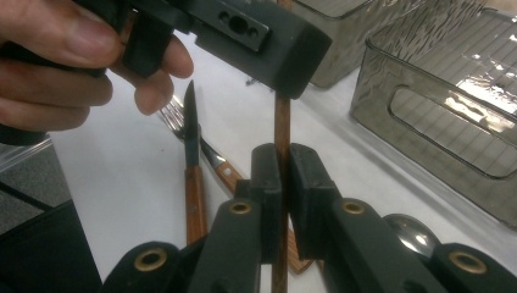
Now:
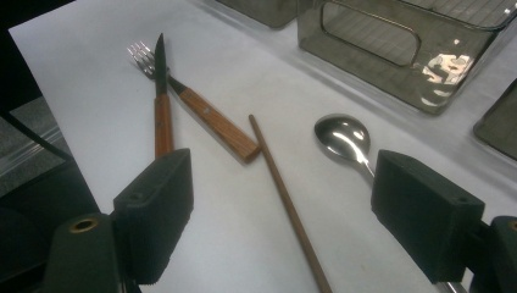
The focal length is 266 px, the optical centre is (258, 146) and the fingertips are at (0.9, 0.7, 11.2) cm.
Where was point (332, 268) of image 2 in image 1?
out of view
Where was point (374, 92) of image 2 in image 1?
[443, 188]
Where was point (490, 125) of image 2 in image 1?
out of view
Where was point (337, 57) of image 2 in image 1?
[400, 141]
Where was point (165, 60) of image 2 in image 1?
[196, 115]
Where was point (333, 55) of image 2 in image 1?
[395, 137]
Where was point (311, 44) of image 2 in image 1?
[369, 119]
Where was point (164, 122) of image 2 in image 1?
[196, 205]
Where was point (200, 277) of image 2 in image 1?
out of view
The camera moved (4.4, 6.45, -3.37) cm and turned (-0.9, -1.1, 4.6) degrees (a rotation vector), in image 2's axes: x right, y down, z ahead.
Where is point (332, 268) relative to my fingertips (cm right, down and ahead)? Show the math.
Same point in image 1: out of view, so can't triangulate
Depth by eye ≈ 15.9 cm
Right of the camera = (x - centre x) · depth / focal length = (332 - 258) · 15.9 / 266 = 4.4 cm
Down from the camera = (y - centre y) · depth / focal length = (268 - 146) · 15.9 / 266 = 7.3 cm
Offset = (right, down, depth) - fingertips = (4.4, 7.3, 15.9) - (0.9, 0.7, 11.2) = (3.5, 6.6, 4.7) cm
Between the fingers? no
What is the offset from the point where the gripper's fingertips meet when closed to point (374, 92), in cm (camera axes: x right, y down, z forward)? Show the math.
Same point in image 1: (443, 188)
Lens distortion: small
Without the rotation = (443, 188) rotated by (0.9, 1.1, -4.6) degrees = (453, 169)
Parallax in x = 453 - 374 = 79 px
Pixels from centre = 453 - 258 = 195 px
Depth = (focal length · move right - pixels from centre · move ahead) / parallax = (266 · 4.4 - 195 · (-3.37)) / 79 = (1170.4 - (-657.15)) / 79 = 1827.55 / 79 = 23.1 cm
Right of the camera ≈ 10.3 cm
Down from the camera ≈ -4.8 cm
Offset = (right, down, depth) - fingertips = (10.3, -4.8, 23.1) - (0.9, 0.7, 11.2) = (9.4, -5.5, 11.9) cm
Between the fingers? no
